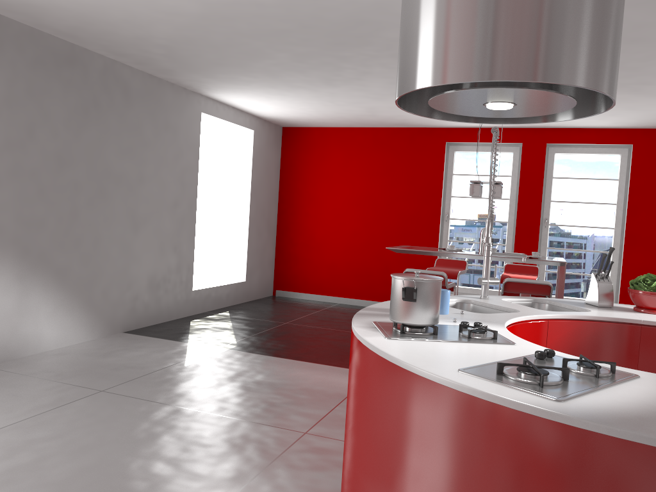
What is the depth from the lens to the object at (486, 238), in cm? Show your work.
Edge pixels: (486, 226), (484, 254)
Real size across the view ≈ 29.2 cm
Size in the image = √((486 − 484)² + (254 − 226)²) = 28 px
Focal length ≈ 570 px
Depth = focal length × real size ÷ size in the image = 570 × 29.2 ÷ 28 = 594.4 cm
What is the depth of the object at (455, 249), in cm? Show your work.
Edge pixels: (443, 248), (463, 250)
Real size across the view ≈ 21.2 cm
Size in the image = √((463 − 443)² + (250 − 248)²) = 20 px
Depth = focal length × real size ÷ size in the image = 570 × 21.2 ÷ 20 = 604.2 cm
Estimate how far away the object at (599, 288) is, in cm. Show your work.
Edge pixels: (599, 275), (599, 306)
Real size across the view ≈ 17.5 cm
Size in the image = 306 − 275 = 31 px
Depth = focal length × real size ÷ size in the image = 570 × 17.5 ÷ 31 = 321.8 cm
